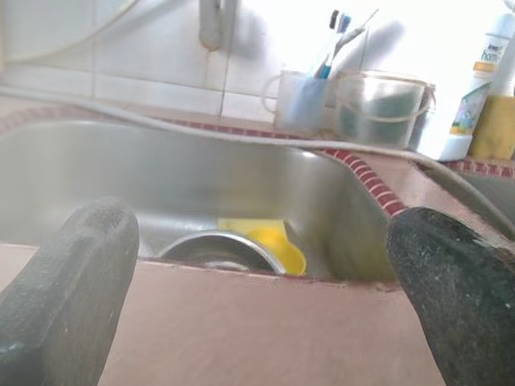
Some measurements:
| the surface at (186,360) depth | 6.4in |
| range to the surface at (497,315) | 2.7in |
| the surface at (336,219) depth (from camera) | 19.5in |
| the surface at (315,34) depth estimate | 22.3in |
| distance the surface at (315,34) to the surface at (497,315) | 21.9in |
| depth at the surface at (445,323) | 3.2in |
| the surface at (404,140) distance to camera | 20.5in |
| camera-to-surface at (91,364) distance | 2.9in |
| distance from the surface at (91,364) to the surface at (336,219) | 17.4in |
